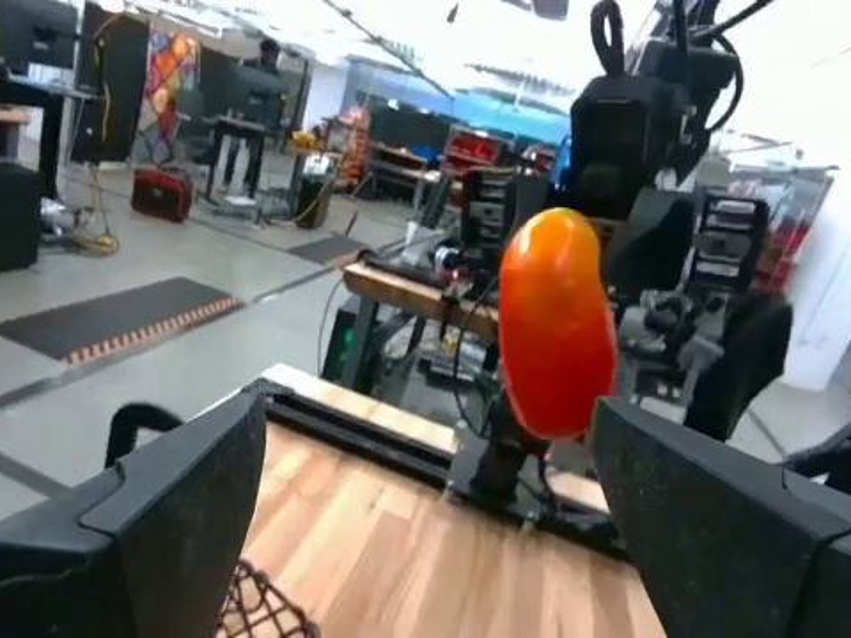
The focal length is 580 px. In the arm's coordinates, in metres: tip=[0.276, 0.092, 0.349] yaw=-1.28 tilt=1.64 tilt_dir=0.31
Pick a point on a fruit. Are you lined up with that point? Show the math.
Fruit: at (554, 319)
Going straight down, the gripper lands: below the picture
Gap right in the picture: about 0.076 m
Gap up in the picture: about 0.173 m
Picture right, in the arm's axes = (cos(yaw), sin(yaw)) = (cos(-1.28), sin(-1.28)) = (0.287, -0.958)
Picture up, in the arm's axes = (-sin(yaw), cos(yaw)) = (0.958, 0.287)
Move = gap right * picture right + gap up * picture up = 0.076 * (0.287, -0.958) + 0.173 * (0.958, 0.287) = (0.188, -0.023) m
Target = tip + move = (0.276, 0.092) + (0.188, -0.023) = (0.464, 0.069) m
Distance to move = sqrt(0.188^2 + (-0.023)^2) = 0.189 m
Lined up (within 0.02 m)? 0.189 >= 0.02, so no
